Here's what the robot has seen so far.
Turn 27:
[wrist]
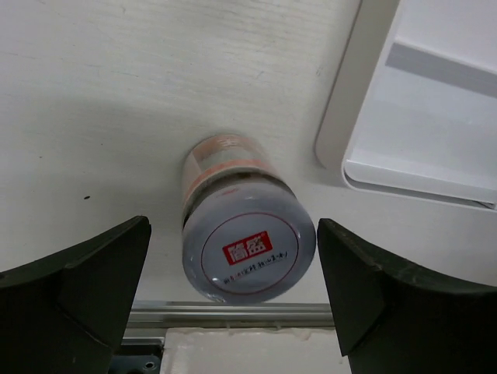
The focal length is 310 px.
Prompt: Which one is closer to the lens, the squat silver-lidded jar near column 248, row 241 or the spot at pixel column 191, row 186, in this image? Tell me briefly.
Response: Pretty sure it's the squat silver-lidded jar near column 248, row 241.

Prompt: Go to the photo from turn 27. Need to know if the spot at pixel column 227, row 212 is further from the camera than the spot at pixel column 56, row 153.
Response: No

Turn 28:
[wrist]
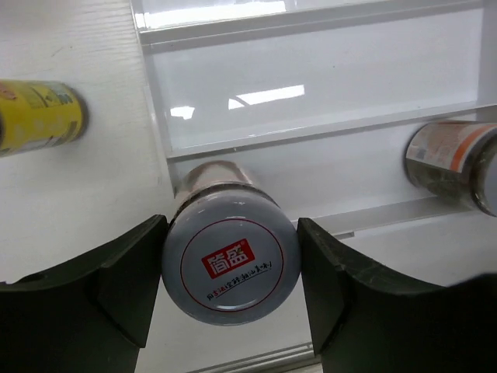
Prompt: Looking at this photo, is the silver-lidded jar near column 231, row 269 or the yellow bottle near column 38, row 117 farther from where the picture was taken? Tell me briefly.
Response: Farther: the yellow bottle

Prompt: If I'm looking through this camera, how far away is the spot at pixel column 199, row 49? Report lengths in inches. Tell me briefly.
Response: Roughly 8.8 inches from the viewpoint.

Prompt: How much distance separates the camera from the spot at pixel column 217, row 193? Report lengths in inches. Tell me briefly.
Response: Maybe 4.9 inches.

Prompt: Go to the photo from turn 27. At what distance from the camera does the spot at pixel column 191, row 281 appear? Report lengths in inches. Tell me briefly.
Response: It's roughly 5.2 inches from the lens.

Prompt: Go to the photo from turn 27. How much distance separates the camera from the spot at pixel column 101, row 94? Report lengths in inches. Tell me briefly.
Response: Somewhere near 7.2 inches.

